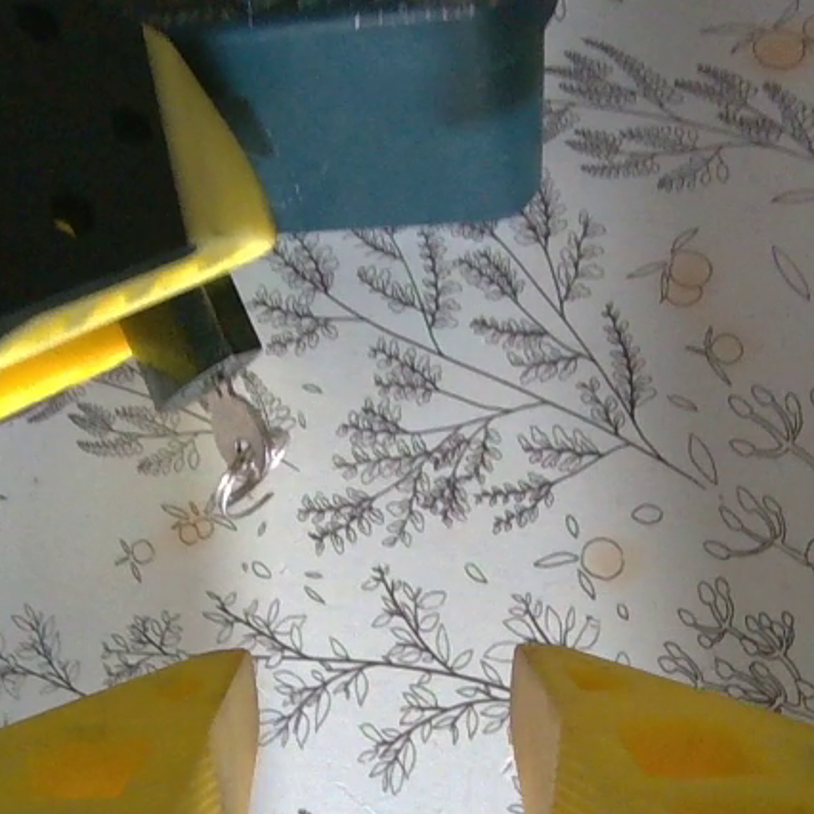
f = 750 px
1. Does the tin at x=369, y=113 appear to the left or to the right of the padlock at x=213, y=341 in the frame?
Right
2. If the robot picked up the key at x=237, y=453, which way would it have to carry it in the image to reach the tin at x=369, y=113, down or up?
Up
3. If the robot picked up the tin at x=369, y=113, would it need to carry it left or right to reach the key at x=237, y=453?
Left
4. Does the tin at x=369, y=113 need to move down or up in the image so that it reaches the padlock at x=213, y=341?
Down
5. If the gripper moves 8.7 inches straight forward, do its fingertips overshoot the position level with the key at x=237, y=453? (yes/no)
Yes
